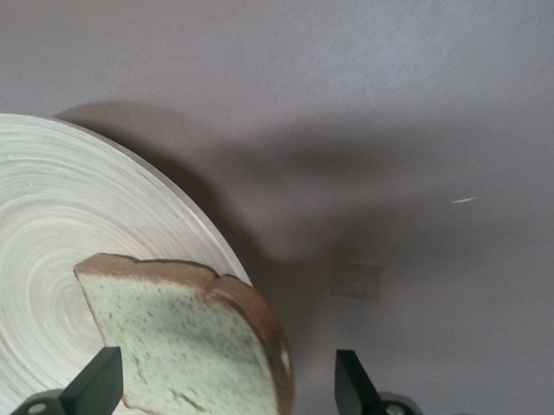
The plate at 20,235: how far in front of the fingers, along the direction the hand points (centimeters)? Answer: About 9.6 cm along the axis.
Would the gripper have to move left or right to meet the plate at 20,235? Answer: Left.
